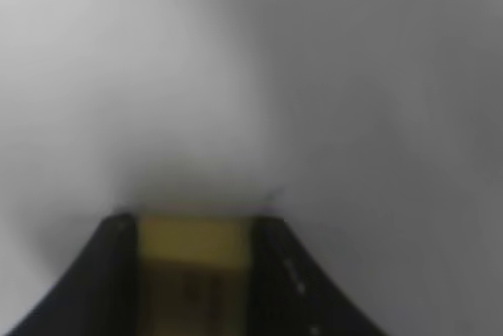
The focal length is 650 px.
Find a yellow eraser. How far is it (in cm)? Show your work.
Position in the image: (191, 307)
Edges: (141, 309), (244, 314)
Apparent size = √((244 - 141)² + (314 - 309)²) = 103 px
Physical size ≈ 1.8 cm
Depth = focal length · physical size / apparent size = 650 · 1.8 / 103 = 11.4 cm
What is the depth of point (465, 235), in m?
0.123
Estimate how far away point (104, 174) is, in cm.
12.4
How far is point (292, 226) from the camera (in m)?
0.125
